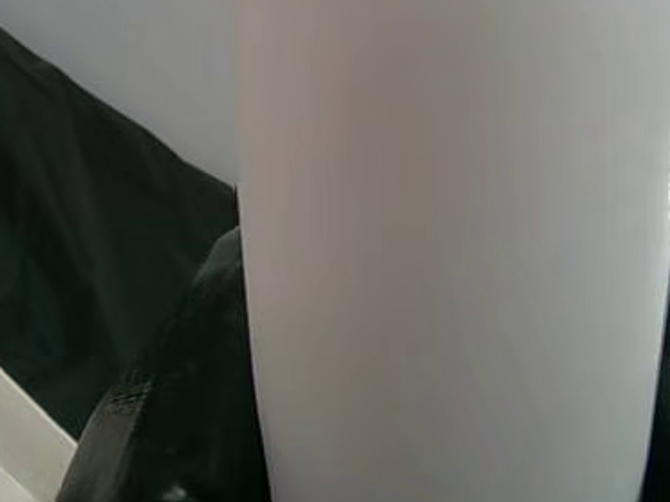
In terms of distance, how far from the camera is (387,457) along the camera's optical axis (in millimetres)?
55

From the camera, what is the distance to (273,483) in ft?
0.200

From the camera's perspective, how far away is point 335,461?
5.7 centimetres

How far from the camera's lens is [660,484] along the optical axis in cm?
5.9

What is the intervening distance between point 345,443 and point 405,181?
0.020 meters

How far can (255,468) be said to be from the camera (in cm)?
5.9

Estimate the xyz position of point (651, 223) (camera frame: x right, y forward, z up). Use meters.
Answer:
(0.024, 0.055, 0.002)

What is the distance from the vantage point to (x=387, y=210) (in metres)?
0.053

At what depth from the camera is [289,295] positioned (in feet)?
0.185

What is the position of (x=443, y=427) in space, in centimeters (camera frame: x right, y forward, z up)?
(0.8, 5.3, -1.3)

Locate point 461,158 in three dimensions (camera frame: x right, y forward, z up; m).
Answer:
(0.009, 0.051, 0.007)

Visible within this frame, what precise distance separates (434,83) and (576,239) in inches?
0.60

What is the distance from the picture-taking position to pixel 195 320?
0.066 m

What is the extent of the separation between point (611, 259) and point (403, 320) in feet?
0.053

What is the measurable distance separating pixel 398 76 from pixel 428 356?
0.020m

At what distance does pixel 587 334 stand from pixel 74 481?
42 mm

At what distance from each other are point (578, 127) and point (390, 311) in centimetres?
1.9

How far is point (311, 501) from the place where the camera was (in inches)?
2.31
